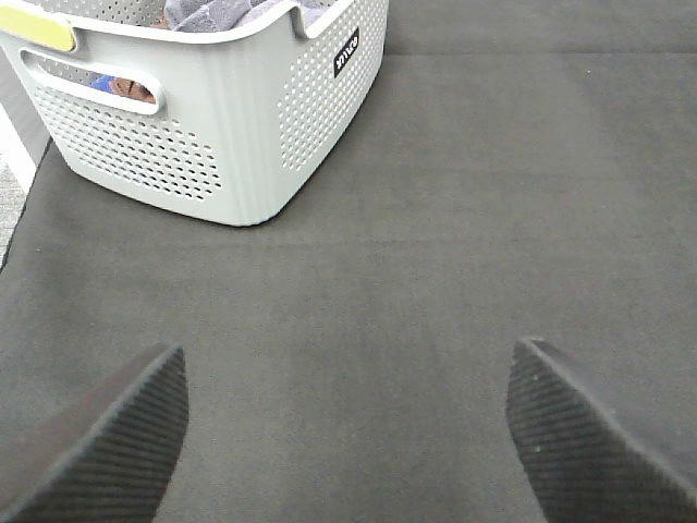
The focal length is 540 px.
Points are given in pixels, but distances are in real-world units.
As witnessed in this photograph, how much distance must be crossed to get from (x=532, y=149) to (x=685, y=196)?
0.148m

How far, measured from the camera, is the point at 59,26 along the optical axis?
0.351 metres

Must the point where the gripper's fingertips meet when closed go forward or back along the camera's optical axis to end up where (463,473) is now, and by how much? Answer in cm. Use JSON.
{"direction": "forward", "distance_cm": 22.7}

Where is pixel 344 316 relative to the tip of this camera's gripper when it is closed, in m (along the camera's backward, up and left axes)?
(-0.305, -0.031, 0.001)

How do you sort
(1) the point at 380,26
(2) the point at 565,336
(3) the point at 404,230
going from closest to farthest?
1. (2) the point at 565,336
2. (3) the point at 404,230
3. (1) the point at 380,26

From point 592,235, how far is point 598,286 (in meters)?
0.057

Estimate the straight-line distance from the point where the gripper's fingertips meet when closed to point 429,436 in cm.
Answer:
26.9

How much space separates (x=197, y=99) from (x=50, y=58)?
109 mm

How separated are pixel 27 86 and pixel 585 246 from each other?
0.487 m

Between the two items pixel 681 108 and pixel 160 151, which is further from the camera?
pixel 681 108

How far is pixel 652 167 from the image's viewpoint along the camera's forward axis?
550 millimetres

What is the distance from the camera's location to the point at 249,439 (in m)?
0.360

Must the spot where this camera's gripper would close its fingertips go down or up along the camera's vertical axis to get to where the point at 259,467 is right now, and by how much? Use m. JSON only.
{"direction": "down", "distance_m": 0.116}

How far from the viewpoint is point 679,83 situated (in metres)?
0.653

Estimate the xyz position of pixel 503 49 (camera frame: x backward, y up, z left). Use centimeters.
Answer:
(-70.2, 24.4, -20.4)

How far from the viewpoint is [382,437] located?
1.189 ft

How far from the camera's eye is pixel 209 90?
36.4 cm

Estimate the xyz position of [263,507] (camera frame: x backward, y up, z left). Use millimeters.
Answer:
(-333, -166, 51)

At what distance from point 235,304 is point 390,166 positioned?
0.710 ft

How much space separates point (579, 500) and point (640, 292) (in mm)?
408

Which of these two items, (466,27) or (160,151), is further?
(466,27)

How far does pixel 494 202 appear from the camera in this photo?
514 millimetres

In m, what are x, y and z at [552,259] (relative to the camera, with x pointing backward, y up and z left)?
(-0.467, -0.019, -0.179)

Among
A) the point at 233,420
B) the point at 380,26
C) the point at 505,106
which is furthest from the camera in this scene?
the point at 505,106

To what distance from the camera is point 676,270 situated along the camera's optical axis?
460mm

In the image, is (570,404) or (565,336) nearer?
(570,404)

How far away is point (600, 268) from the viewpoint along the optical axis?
1.514 ft
